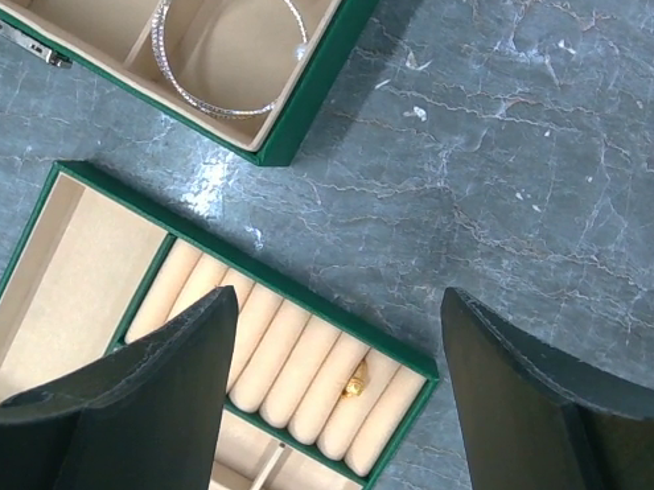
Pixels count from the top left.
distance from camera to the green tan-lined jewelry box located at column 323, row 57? Roughly 204 millimetres.
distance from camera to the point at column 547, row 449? Roughly 73 millimetres.
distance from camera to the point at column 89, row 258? Roughly 279 millimetres.
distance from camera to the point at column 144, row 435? Roughly 83 millimetres.
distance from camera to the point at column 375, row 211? Roughly 262 millimetres.
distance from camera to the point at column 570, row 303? Roughly 257 millimetres.
